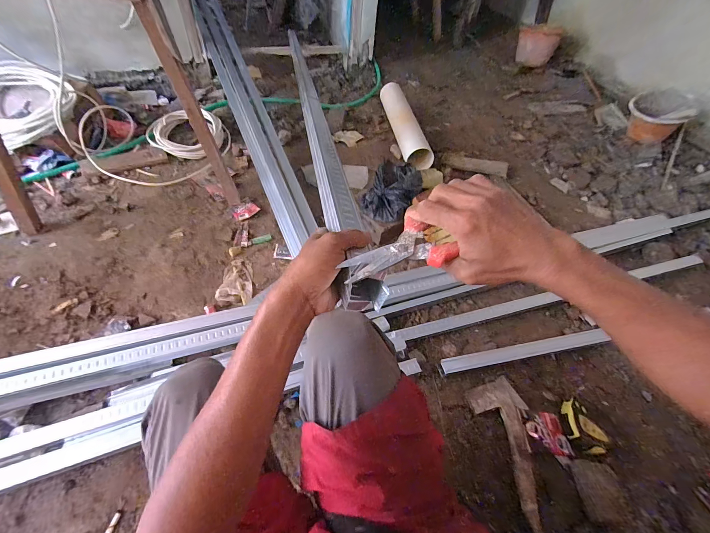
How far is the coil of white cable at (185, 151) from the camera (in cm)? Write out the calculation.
Edge pixels: (145, 135), (229, 135)
Actual span: about 37.0 cm
Span in pixels = 229 - 145 = 84 px
Focal length: about 310 px
Depth = focal length * actual span / span in pixels = 310 * 37.0 / 84 = 136.5 cm
